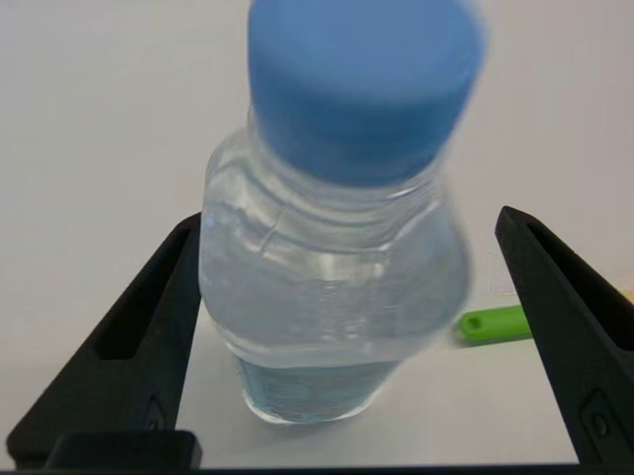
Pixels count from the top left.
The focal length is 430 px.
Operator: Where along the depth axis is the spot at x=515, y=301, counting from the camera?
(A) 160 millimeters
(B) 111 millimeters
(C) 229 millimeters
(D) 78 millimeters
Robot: C
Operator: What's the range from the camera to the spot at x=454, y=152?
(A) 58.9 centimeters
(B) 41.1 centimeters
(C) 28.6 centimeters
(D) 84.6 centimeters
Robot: C
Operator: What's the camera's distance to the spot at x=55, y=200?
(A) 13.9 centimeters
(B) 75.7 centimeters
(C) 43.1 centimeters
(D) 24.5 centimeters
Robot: D
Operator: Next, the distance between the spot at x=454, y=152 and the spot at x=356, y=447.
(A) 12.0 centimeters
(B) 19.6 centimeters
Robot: B
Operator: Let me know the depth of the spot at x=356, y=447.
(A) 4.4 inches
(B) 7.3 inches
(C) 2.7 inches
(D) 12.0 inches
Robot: B
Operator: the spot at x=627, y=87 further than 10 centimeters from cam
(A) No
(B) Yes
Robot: B
